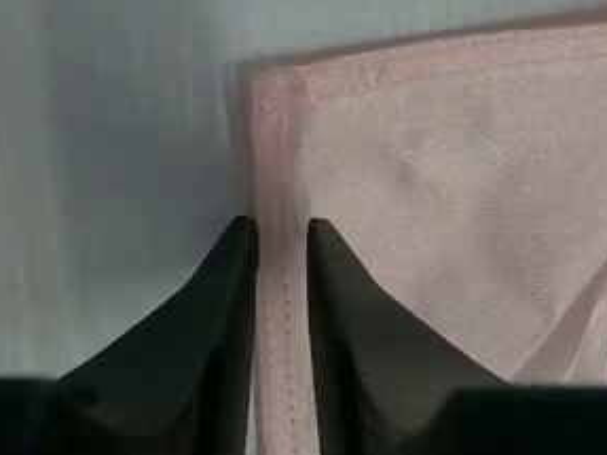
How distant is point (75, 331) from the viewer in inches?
5.99

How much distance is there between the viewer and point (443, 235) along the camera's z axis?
0.166m

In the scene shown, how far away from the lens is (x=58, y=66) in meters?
0.134

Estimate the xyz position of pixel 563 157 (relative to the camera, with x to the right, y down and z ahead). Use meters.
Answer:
(0.053, -0.014, 0.167)

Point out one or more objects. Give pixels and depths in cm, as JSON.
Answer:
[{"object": "napkin", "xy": [569, 174], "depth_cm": 16.9}]

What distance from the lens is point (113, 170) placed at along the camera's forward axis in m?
0.143

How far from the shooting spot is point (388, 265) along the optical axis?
16.5 centimetres

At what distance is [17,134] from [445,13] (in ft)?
0.256

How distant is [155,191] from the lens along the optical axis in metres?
0.147

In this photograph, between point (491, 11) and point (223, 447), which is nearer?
point (223, 447)

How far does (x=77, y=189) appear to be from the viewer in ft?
0.467

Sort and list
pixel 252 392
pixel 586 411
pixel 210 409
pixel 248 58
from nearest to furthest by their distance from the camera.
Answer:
1. pixel 586 411
2. pixel 210 409
3. pixel 248 58
4. pixel 252 392

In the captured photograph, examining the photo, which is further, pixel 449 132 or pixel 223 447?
pixel 449 132

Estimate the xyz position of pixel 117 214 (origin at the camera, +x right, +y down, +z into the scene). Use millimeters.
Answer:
(-33, -2, 146)

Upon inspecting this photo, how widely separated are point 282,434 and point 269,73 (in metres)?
0.073

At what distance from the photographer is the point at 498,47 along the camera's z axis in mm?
155

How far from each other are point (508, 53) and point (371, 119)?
0.097ft
